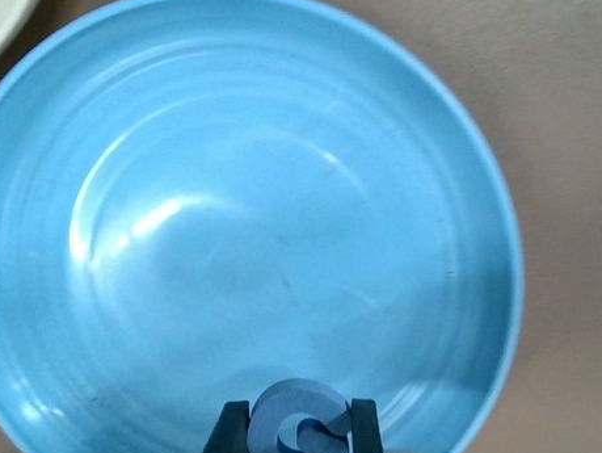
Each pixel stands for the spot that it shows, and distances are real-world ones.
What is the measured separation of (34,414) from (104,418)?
0.082 feet

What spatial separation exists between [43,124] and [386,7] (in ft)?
0.417

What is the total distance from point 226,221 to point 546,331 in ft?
0.430

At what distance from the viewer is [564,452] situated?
0.199 meters

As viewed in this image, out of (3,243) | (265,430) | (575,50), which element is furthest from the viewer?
(3,243)

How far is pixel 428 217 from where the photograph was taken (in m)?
0.183

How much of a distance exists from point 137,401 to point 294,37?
154 millimetres

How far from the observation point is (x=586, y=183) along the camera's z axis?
0.180 meters

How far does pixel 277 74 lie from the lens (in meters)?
0.180

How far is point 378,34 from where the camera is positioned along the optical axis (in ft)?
0.507

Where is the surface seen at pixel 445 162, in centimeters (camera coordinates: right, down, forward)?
(5.0, -2.2, 17.4)

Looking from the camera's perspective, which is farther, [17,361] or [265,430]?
[17,361]

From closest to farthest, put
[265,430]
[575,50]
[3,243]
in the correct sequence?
[265,430]
[575,50]
[3,243]

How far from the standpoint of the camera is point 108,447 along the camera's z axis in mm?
206

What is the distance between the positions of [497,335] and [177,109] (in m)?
0.139

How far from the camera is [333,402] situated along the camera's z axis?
0.143 meters

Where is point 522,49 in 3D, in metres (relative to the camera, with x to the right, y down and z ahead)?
(0.078, -0.062, 0.175)

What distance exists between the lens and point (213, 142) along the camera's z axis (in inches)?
7.43

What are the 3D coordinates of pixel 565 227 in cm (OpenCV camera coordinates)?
(9.9, 0.0, 18.4)

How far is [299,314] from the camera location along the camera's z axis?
0.643 ft

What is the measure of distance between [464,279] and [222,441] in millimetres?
101

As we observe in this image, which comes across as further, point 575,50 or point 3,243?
point 3,243

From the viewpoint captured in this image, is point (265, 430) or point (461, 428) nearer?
point (265, 430)
